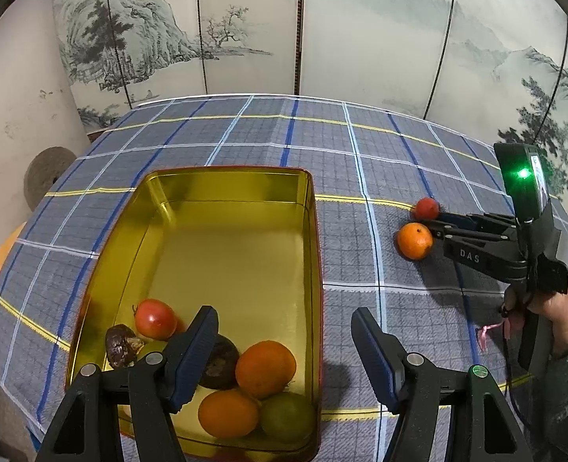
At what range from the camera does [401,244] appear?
21.9 cm

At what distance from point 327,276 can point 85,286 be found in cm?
25.3

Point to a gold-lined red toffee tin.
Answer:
(223, 184)

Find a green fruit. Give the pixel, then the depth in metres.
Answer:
[287, 416], 0.111 metres

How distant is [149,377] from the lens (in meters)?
0.058

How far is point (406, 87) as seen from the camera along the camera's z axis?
67.4 cm

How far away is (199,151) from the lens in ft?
1.106

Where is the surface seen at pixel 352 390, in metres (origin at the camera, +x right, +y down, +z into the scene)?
(0.051, 0.118, 0.146)

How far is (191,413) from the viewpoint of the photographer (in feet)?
0.425

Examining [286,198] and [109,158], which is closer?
[286,198]

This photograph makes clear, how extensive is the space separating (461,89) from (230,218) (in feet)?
3.032

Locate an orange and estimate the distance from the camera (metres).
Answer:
(415, 240), 0.207 metres

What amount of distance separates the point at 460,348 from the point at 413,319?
60 millimetres

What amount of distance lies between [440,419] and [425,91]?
937 mm

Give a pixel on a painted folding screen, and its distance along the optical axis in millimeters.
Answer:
[322, 38], 605 millimeters

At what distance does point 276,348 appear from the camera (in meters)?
0.136

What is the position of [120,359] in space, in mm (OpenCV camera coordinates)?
(-113, 86, 121)

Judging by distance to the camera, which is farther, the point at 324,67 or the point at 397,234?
the point at 324,67

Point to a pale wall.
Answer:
(14,109)

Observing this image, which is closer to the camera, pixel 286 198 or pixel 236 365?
pixel 236 365

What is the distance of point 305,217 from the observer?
24.3cm

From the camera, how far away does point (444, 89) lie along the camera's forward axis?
2.042 feet

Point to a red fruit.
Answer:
[155,318]
